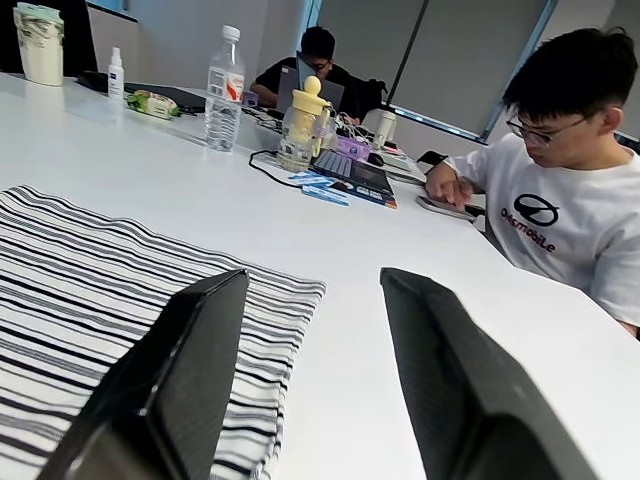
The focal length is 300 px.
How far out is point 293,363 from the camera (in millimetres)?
244

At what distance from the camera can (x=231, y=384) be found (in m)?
0.089

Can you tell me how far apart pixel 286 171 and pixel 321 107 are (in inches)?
6.31

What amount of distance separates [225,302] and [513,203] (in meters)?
0.906

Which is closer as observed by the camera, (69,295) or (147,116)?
(69,295)

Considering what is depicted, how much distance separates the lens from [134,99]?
0.747 m

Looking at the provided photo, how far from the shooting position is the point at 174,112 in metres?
0.795

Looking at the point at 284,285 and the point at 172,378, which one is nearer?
the point at 172,378

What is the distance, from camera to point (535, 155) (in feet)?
2.237

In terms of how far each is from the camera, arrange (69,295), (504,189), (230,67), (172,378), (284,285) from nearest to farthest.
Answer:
(172,378)
(69,295)
(284,285)
(230,67)
(504,189)

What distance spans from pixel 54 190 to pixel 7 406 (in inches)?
11.09

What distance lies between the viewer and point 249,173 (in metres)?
0.623

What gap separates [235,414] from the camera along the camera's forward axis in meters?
0.192

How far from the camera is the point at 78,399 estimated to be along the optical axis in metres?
0.174

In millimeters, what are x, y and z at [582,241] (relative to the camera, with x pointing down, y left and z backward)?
(-36, -585, -669)

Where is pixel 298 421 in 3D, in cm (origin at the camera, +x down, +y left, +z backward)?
(11.1, 1.3, -20.7)

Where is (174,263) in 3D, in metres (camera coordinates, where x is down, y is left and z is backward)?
(0.006, 0.143, -0.303)

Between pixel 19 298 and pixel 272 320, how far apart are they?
0.184m

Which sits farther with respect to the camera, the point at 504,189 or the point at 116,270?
the point at 504,189

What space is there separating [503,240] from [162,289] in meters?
0.854

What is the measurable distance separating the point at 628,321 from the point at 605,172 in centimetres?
31.6

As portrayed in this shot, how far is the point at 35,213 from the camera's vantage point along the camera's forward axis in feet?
0.987

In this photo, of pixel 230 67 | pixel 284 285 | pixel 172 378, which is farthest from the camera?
pixel 230 67
